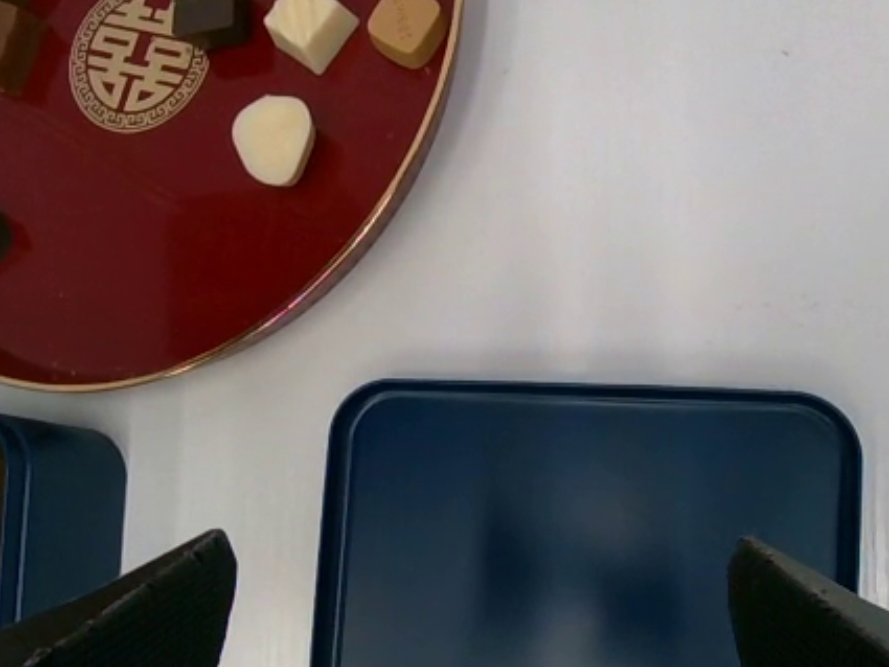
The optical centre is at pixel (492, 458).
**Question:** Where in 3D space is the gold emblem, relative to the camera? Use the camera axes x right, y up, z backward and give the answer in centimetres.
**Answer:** -15.4, 16.5, -34.9

